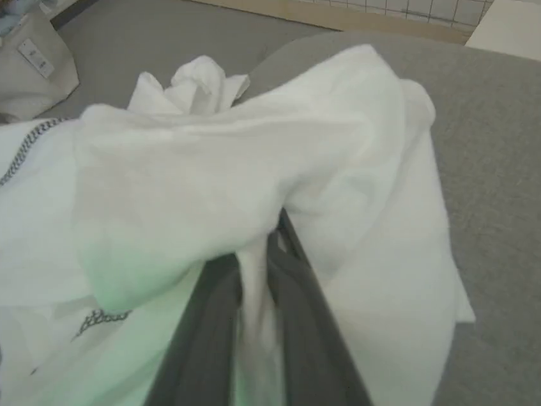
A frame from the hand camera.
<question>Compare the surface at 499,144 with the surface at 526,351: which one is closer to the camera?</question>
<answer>The surface at 526,351.</answer>
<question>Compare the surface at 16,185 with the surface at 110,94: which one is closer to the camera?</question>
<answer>The surface at 16,185.</answer>
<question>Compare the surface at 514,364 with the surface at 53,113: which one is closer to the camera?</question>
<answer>The surface at 514,364.</answer>
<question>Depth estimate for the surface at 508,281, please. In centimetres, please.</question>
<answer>Approx. 14.2 centimeters.</answer>
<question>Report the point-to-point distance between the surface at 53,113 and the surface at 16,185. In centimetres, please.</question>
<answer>Approx. 108.3 centimeters.</answer>
